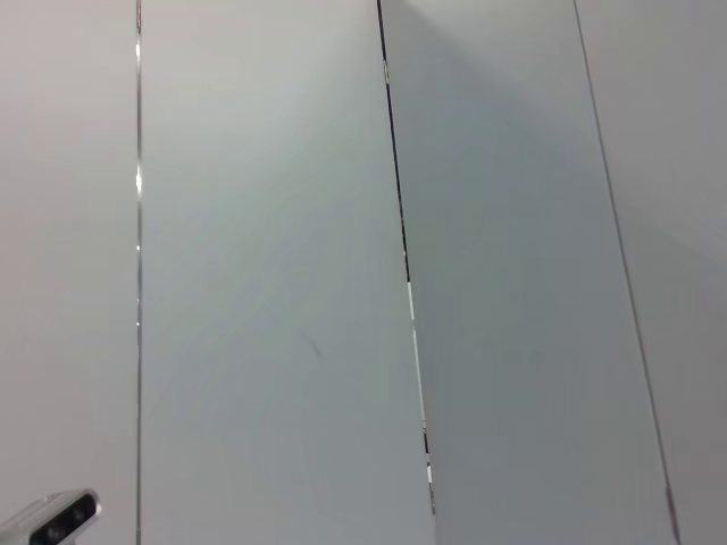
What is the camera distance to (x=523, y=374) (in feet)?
2.562

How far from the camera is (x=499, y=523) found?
80.7cm

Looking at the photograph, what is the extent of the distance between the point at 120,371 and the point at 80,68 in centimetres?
37.7

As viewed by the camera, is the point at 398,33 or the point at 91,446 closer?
the point at 91,446

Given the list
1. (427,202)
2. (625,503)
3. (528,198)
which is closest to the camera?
(625,503)

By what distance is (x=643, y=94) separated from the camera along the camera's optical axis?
65.1 centimetres

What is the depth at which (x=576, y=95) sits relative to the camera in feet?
2.383

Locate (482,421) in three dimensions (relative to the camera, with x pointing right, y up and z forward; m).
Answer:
(0.135, -0.180, 0.840)

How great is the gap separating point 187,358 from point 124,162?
254 mm

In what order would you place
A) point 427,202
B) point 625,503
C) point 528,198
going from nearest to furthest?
point 625,503, point 528,198, point 427,202

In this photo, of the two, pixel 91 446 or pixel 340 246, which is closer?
pixel 91 446

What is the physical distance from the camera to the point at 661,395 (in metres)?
0.617

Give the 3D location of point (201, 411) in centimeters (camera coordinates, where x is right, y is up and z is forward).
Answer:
(-20.4, -16.6, 83.3)

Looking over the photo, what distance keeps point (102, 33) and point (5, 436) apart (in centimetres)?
50.0

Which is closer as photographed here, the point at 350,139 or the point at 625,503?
the point at 625,503

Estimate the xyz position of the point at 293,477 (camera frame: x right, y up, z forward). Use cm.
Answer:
(-9.7, -25.5, 86.5)

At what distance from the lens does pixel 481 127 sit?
86.6 centimetres

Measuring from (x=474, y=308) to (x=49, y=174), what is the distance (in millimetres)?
534

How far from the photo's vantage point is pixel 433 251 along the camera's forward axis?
94.1cm

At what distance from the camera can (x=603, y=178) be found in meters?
0.688

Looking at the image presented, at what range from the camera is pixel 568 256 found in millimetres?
723

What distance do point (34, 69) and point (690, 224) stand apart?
2.445ft

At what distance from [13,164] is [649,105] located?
2.266ft
